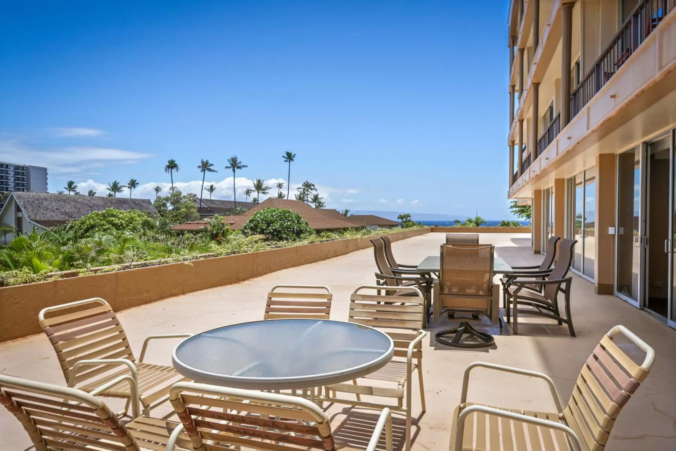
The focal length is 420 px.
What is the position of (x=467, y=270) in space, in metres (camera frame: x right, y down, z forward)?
(1.68, 0.59, 5.47)

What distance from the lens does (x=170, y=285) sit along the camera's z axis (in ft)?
27.4

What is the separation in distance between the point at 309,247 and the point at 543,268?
8.91 meters

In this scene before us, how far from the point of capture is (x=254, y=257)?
36.7 feet

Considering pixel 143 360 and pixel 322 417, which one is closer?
pixel 322 417

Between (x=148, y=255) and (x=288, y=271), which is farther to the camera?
(x=288, y=271)

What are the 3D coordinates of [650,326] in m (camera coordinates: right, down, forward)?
(4.48, 1.45, 6.02)

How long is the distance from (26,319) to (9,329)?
0.75ft

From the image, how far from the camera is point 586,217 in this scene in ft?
35.0

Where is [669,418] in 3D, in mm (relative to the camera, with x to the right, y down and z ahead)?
(2612, 1521, 3312)

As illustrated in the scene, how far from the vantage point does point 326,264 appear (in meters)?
14.7

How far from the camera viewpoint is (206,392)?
4.72 feet

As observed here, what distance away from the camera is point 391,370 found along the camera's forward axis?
313cm

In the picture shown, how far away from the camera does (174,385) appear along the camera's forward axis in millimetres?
1407

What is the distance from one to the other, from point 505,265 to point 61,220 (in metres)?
52.3

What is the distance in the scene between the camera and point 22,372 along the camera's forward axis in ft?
14.5

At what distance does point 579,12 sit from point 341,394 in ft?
33.7

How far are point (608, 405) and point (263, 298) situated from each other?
727 centimetres

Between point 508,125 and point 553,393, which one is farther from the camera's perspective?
point 508,125

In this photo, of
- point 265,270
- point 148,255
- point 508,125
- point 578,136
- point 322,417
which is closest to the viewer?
point 322,417

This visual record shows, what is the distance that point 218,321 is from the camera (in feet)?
21.4

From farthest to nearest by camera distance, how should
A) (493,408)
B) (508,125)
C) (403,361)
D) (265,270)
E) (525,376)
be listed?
(508,125)
(265,270)
(525,376)
(403,361)
(493,408)

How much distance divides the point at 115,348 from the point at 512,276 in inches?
215
